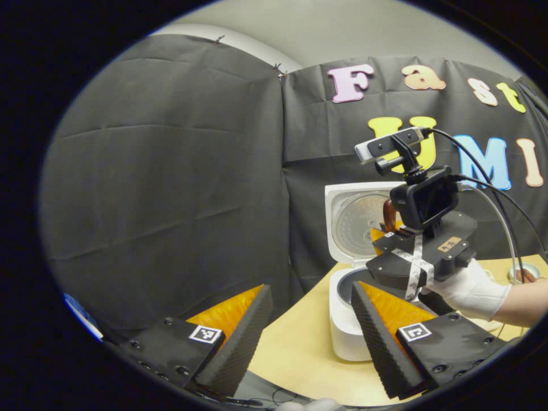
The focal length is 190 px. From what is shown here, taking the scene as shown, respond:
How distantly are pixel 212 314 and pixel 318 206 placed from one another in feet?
3.22

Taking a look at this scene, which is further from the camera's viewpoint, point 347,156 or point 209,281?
point 347,156

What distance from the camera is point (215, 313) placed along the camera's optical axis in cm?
9.6

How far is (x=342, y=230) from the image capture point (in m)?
0.49

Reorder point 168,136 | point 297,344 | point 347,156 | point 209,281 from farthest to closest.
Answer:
1. point 347,156
2. point 209,281
3. point 168,136
4. point 297,344

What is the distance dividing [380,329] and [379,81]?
127.0cm

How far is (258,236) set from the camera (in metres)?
0.95

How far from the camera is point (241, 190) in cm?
88.9

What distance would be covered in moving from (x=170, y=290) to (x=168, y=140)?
66.8 cm

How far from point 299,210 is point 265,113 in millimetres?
721

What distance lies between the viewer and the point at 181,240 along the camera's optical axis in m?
0.65

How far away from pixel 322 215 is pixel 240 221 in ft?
1.53

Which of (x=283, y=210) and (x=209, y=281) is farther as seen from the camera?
(x=283, y=210)

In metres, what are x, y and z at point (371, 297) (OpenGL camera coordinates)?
(0.067, -0.077, -0.102)

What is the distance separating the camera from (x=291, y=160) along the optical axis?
110.8cm

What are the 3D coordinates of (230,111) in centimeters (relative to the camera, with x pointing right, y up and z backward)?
(-25.4, 54.8, -82.0)

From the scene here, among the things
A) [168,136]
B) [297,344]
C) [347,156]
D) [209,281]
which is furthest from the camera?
[347,156]

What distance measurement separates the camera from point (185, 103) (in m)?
0.63

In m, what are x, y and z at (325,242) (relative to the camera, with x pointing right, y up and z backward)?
(0.298, -0.250, -1.030)

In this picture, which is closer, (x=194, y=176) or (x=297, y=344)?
(x=297, y=344)

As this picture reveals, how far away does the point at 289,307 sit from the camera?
1051 millimetres

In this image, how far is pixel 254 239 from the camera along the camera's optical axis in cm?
92.9

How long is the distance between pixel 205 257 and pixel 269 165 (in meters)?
0.65
